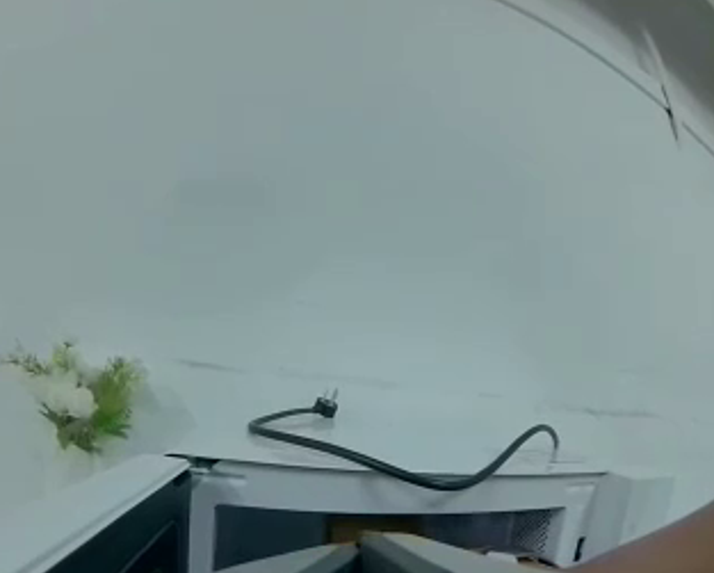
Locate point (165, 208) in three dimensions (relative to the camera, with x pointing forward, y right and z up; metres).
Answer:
(0.523, -0.304, 0.133)

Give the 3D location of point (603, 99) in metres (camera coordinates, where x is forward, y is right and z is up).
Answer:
(0.883, 0.722, 0.598)

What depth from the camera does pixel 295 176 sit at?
22.95 inches

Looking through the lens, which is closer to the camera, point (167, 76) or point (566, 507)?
point (566, 507)

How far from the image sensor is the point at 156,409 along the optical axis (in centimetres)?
44.1

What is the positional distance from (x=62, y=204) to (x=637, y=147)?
1.410 meters

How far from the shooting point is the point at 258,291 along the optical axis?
20.52 inches

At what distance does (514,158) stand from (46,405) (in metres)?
0.909

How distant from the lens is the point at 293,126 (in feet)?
1.995

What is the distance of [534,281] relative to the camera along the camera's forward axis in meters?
0.643

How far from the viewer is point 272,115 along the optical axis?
606mm

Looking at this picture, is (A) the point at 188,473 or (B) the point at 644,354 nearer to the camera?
(A) the point at 188,473

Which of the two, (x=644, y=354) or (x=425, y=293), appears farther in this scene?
(x=644, y=354)

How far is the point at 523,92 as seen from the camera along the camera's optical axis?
77.9 centimetres

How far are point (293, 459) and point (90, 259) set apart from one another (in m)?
0.499

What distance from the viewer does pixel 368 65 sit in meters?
0.686

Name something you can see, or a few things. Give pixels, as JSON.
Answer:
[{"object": "microwave", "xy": [409, 517]}]

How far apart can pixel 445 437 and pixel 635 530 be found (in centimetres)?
33.6
